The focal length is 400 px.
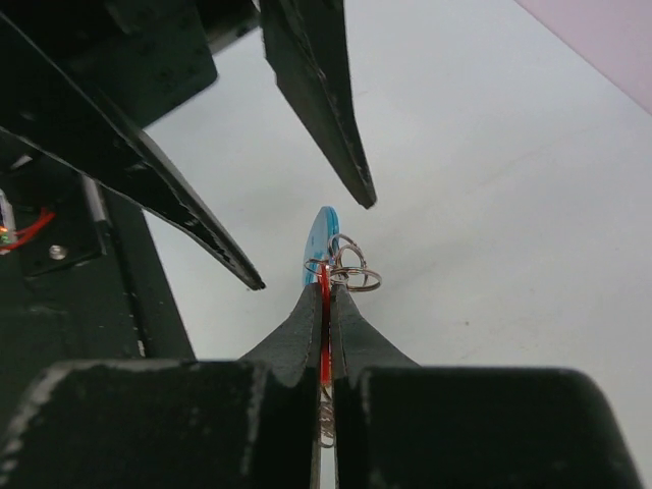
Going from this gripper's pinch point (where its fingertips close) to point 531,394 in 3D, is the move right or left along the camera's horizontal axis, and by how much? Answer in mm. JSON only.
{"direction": "right", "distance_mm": 18}

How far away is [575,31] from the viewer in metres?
0.641

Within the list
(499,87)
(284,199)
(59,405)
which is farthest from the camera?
(499,87)

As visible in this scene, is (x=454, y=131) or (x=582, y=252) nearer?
(x=582, y=252)

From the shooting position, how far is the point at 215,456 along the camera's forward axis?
0.099 feet

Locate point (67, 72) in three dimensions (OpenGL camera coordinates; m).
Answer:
(-0.064, 0.042, -0.096)

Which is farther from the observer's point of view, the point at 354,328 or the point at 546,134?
the point at 546,134

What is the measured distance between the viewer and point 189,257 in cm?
40.2

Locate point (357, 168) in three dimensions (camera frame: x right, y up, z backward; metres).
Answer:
(0.010, 0.030, -0.153)

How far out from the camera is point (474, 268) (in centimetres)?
42.6

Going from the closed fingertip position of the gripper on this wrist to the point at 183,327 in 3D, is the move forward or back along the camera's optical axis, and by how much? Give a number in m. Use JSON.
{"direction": "forward", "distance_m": 0.215}

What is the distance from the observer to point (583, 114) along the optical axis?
0.569 metres

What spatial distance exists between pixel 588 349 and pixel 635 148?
32.7 cm

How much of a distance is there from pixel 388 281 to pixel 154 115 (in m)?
0.297

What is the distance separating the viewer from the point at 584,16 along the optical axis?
62.2cm

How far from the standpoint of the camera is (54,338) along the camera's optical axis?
34.5 centimetres

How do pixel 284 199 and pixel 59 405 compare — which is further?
pixel 284 199

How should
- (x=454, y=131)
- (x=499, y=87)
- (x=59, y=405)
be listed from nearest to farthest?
1. (x=59, y=405)
2. (x=454, y=131)
3. (x=499, y=87)

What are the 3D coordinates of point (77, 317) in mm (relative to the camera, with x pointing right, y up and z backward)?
(-228, -63, -356)

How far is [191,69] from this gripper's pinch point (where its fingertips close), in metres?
0.099

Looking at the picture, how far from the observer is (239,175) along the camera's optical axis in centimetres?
45.8

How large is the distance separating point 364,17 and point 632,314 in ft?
1.829

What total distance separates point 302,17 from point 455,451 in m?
0.122

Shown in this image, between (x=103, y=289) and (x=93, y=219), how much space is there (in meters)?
0.083

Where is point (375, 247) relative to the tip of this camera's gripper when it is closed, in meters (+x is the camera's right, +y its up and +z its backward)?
(0.049, 0.017, -0.278)

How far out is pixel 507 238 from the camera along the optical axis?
449 mm

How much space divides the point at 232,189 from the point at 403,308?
0.227m
